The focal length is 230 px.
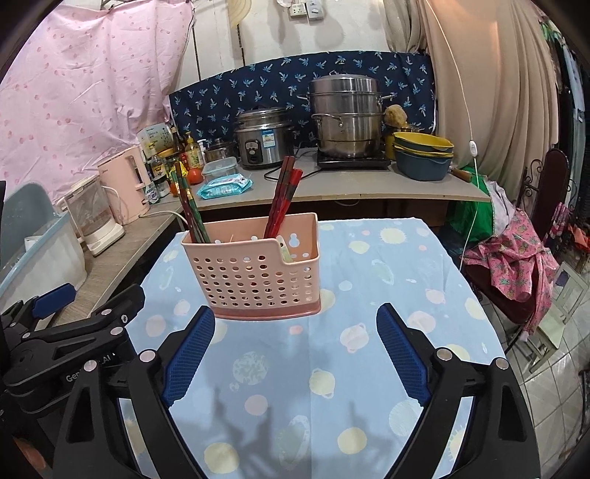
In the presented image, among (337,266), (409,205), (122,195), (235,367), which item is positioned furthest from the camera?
(409,205)

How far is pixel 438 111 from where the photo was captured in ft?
2.615

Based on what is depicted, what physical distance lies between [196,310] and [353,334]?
267mm

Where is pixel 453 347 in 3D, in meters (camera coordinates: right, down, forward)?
(0.232, 0.147, 0.256)

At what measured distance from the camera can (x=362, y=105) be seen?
67.6cm

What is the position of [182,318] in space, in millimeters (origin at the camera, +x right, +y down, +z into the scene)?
(-200, 124, 354)

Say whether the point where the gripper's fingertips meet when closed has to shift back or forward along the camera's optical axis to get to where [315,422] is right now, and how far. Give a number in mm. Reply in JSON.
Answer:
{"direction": "forward", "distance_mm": 83}

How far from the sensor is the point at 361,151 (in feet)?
2.577

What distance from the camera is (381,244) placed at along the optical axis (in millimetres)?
478

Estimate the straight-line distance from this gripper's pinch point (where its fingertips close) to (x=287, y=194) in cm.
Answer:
17.7

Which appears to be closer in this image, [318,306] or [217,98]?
[318,306]

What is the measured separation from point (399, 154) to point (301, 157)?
49.1cm

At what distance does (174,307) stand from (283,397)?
10.29 inches

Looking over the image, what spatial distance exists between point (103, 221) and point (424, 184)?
1076mm

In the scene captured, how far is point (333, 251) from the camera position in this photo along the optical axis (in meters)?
0.472

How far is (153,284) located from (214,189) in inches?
16.28

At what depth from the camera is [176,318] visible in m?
0.353

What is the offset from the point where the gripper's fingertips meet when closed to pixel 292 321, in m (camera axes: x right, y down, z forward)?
(-0.007, 0.077, 0.211)

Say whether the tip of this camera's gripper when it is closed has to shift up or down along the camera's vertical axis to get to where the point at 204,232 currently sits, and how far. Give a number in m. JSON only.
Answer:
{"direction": "up", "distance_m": 0.060}

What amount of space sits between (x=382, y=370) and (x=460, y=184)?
765 millimetres

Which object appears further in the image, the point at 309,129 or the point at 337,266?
the point at 309,129

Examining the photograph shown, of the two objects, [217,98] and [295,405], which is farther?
[217,98]

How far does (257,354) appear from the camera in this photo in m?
0.298

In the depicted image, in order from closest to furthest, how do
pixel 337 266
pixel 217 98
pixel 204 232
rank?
pixel 204 232
pixel 337 266
pixel 217 98

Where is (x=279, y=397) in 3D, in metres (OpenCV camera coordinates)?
(-0.021, 0.189, 0.243)

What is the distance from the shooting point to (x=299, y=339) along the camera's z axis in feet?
1.022

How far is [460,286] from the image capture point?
0.346 metres
